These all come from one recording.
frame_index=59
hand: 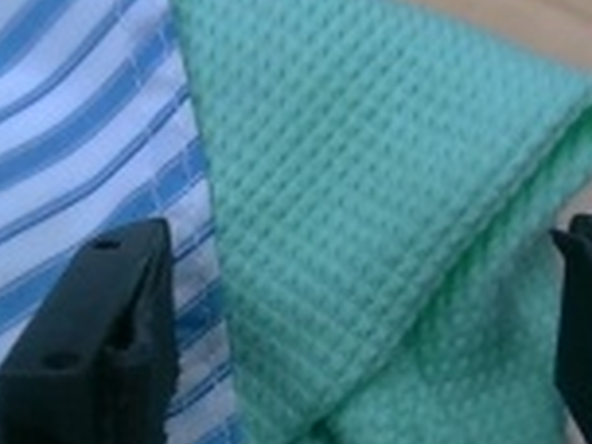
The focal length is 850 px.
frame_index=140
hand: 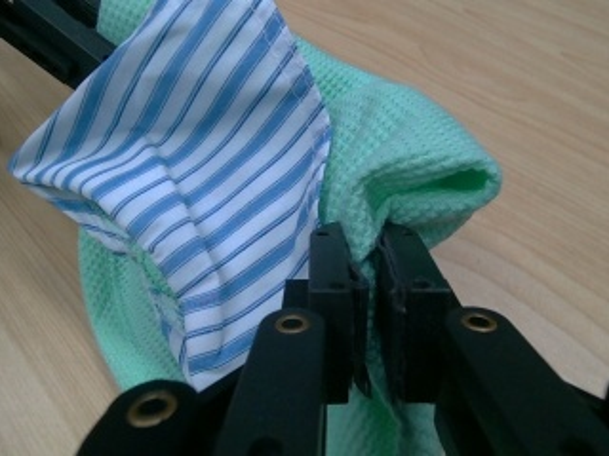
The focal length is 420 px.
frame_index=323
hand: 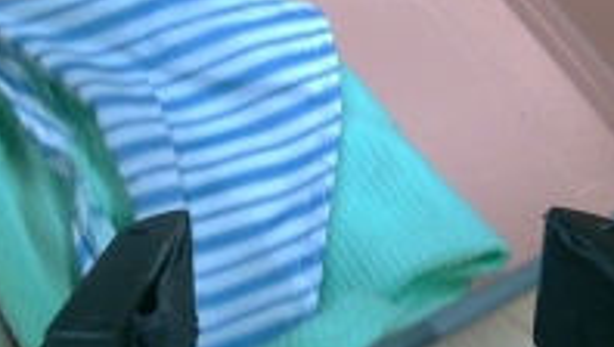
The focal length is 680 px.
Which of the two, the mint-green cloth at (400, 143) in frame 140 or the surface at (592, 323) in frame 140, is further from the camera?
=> The surface at (592, 323) in frame 140, I'd say.
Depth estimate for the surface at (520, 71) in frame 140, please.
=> About 0.255 m.
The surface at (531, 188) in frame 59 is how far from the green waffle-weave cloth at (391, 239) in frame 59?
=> Around 0.021 m, point to point.
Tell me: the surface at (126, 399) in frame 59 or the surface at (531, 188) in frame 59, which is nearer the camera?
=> The surface at (126, 399) in frame 59 is in front.
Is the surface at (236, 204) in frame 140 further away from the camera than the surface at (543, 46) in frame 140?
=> No.
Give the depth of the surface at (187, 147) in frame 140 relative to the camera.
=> Looks like 0.119 m.
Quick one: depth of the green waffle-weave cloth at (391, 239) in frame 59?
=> Somewhere near 0.107 m.
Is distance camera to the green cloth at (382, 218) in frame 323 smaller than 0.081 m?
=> No.
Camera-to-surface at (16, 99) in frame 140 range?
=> Maybe 0.251 m.
